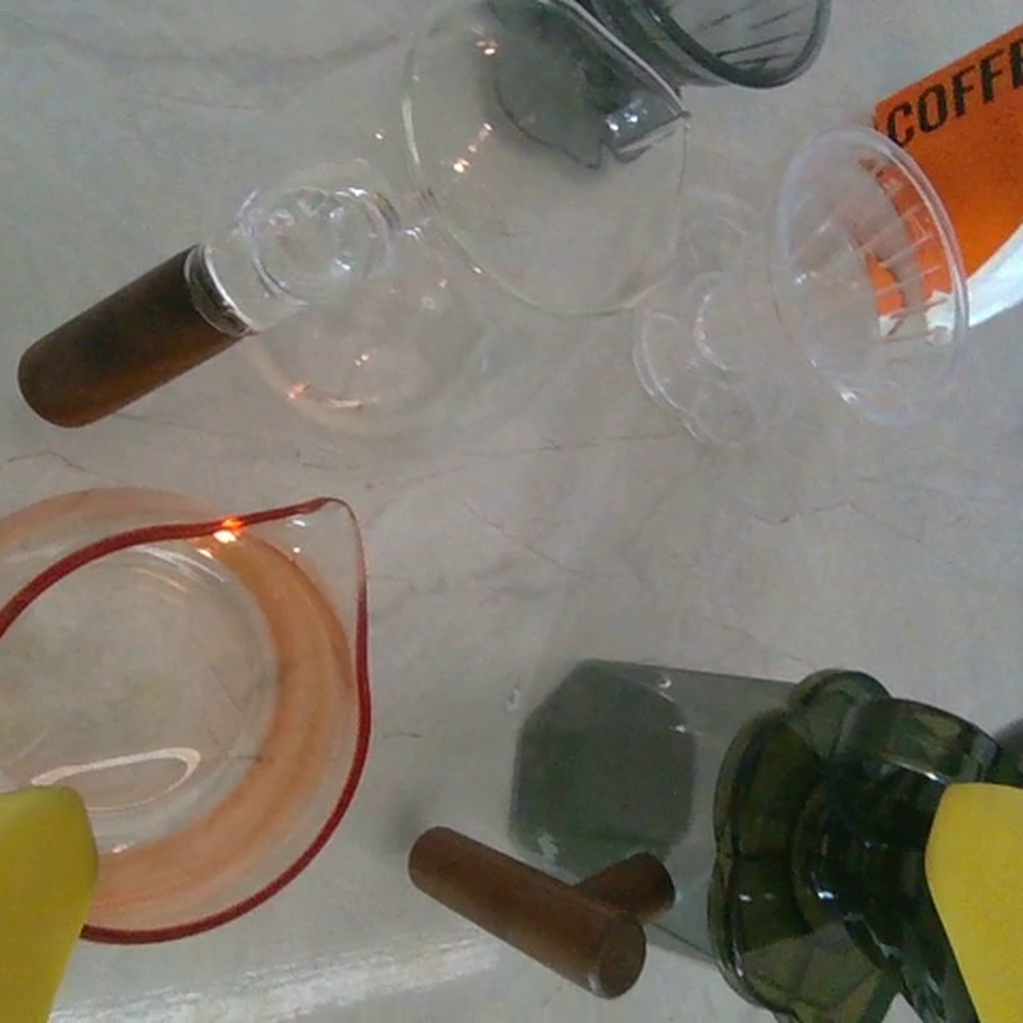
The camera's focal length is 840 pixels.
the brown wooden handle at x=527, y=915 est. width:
19 millimetres
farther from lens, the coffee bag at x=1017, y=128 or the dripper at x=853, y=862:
the coffee bag
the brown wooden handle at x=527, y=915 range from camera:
207 millimetres
